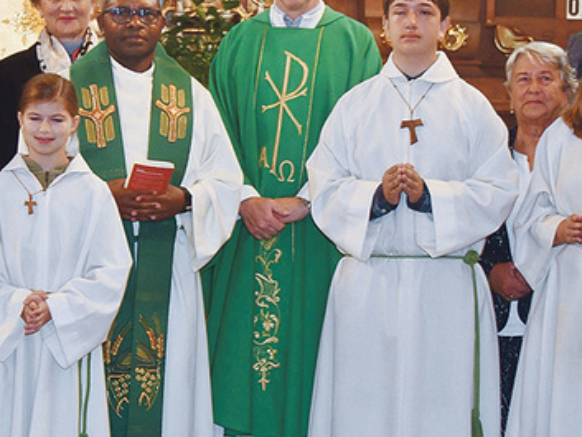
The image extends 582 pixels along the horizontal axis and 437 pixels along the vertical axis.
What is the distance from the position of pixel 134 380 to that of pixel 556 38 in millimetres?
3876

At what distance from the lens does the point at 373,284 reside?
488 centimetres

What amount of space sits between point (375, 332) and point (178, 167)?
1.02 metres

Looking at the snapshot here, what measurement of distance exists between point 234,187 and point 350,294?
63 centimetres

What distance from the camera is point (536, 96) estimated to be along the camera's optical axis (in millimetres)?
5274

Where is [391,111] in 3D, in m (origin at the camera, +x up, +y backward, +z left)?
(0.41, -4.97, -0.39)

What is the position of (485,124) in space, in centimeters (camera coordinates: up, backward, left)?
(36, -495, -74)

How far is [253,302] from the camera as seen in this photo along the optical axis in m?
5.25

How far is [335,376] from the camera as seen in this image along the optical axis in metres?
4.95

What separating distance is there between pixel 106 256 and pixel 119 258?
0.16 ft

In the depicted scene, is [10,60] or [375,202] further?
[10,60]

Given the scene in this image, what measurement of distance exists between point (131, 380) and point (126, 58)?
127 cm

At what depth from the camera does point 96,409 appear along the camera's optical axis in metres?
4.56

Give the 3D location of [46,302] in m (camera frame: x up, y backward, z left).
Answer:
(-0.29, -4.44, 0.84)

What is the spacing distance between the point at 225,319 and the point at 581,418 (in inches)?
58.4

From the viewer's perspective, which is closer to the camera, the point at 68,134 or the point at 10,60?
the point at 68,134

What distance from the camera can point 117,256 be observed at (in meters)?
4.58

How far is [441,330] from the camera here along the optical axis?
15.9 ft

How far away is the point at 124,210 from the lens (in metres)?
4.83

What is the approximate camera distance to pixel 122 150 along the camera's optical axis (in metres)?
5.08
